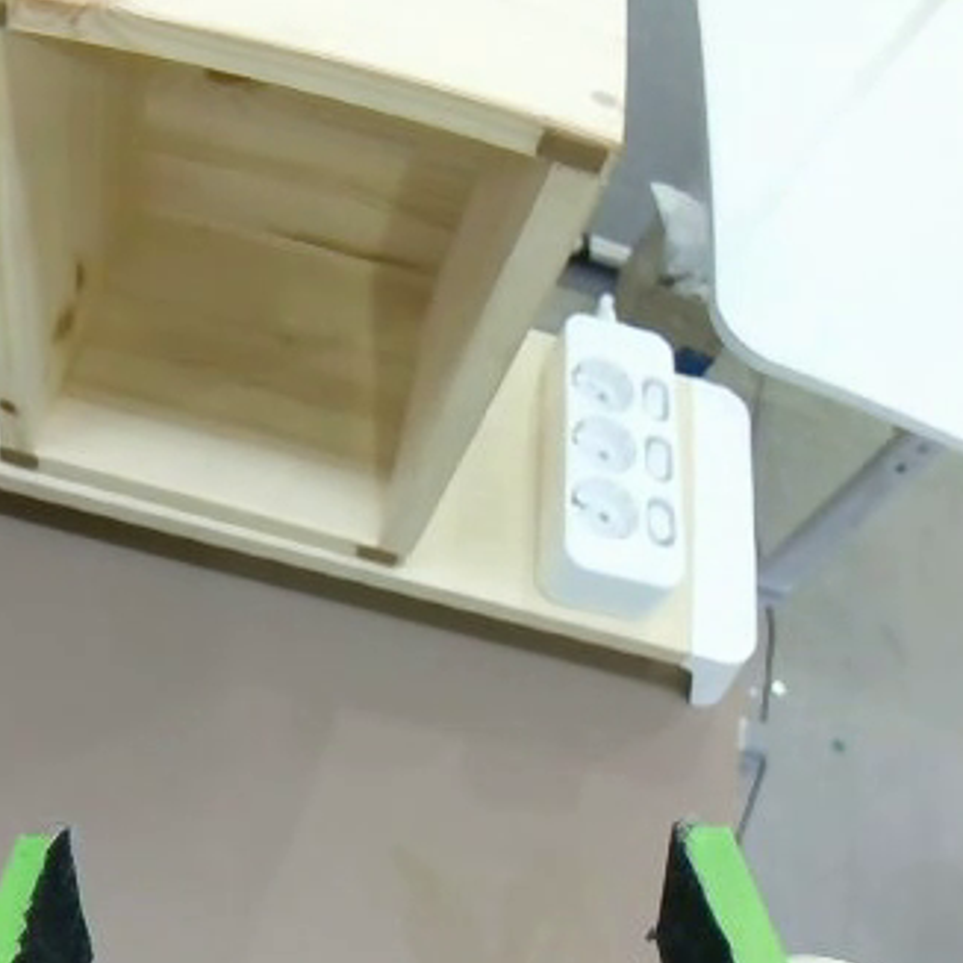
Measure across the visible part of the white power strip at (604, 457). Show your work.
True span ≈ 7.7 cm
Edges: (543, 457), (678, 457)
Span in the image = 678 − 543 = 135 px
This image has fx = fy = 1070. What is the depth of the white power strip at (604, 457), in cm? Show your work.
Distance from the camera = focal length × true span ÷ span in the image = 1070 × 7.7 ÷ 135 = 61.0 cm
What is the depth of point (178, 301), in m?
0.58
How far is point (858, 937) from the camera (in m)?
1.50
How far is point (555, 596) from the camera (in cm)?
55.6
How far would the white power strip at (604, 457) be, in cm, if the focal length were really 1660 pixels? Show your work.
Distance from the camera = focal length × true span ÷ span in the image = 1660 × 7.7 ÷ 135 = 94.7 cm
